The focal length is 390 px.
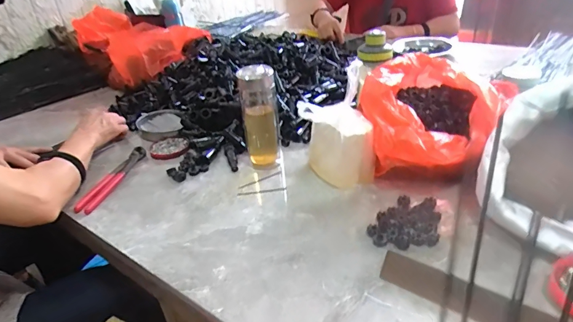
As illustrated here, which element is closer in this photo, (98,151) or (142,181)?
(142,181)

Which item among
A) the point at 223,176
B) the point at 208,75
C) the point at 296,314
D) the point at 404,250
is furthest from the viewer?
the point at 208,75

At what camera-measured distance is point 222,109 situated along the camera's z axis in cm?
82.8

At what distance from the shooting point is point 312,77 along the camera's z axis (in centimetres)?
100.6

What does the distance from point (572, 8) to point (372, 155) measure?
1.845m

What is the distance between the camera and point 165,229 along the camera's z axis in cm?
60.0

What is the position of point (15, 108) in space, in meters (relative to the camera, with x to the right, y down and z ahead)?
(-0.798, -0.155, 1.158)

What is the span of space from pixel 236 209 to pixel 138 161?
27.3cm

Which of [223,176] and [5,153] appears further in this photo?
[5,153]

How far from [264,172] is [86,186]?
32.3 centimetres

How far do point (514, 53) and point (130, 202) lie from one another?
1.166 meters

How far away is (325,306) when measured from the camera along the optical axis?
454 millimetres

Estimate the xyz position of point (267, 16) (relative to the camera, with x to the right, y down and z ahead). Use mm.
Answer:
(-88, -680, 1854)

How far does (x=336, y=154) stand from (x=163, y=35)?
2.645ft

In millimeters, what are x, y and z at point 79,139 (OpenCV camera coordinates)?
(-417, -44, 792)

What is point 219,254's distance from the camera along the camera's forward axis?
55.0 centimetres

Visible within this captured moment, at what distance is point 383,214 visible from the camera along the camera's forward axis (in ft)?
1.890

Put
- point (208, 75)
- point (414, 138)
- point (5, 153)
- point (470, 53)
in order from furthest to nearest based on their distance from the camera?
point (470, 53) > point (208, 75) > point (5, 153) > point (414, 138)

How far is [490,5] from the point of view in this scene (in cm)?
204.1

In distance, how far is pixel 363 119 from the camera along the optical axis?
2.139 ft

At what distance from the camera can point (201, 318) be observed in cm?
48.0

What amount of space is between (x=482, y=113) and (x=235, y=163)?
0.427m

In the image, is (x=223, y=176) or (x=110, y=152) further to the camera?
(x=110, y=152)
